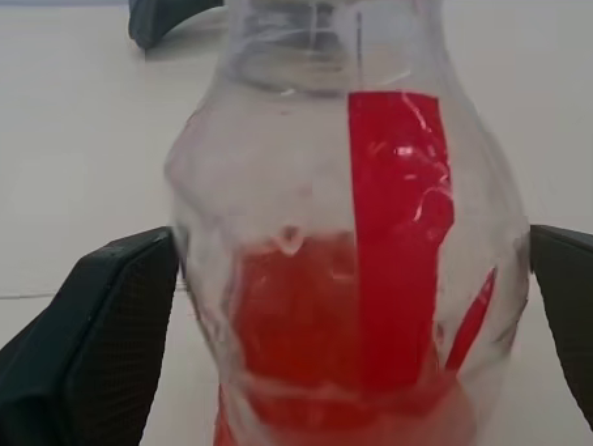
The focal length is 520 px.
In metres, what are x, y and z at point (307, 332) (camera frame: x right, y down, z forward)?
(0.002, 0.021, 0.101)

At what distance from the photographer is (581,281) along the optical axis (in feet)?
0.268

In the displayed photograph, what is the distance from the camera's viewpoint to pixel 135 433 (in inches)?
3.03

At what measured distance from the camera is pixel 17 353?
63 mm

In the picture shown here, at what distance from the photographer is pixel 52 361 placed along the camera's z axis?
0.201 ft

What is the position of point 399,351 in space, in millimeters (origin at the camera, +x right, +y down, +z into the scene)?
(19, 24, 99)

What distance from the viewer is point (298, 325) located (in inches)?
4.04

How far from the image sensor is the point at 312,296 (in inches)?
4.12

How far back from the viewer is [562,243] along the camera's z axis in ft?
0.288

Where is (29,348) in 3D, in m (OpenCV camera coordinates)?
(-0.032, 0.015, 0.063)

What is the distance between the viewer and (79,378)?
2.45 inches

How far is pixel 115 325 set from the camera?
0.071 meters
